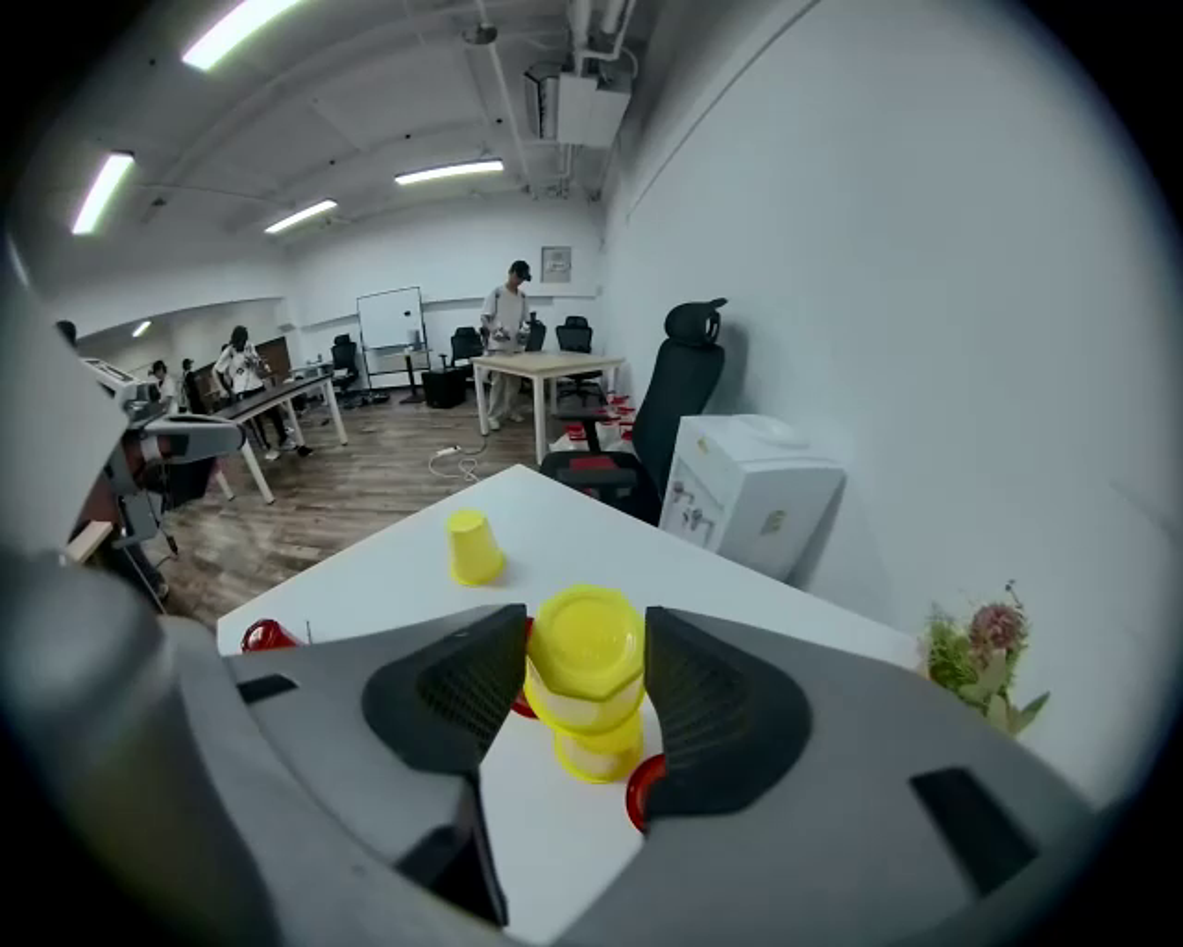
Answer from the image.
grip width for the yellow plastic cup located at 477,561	0.05 m
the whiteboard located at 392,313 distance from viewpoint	3.66 m
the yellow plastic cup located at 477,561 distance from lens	0.31 m
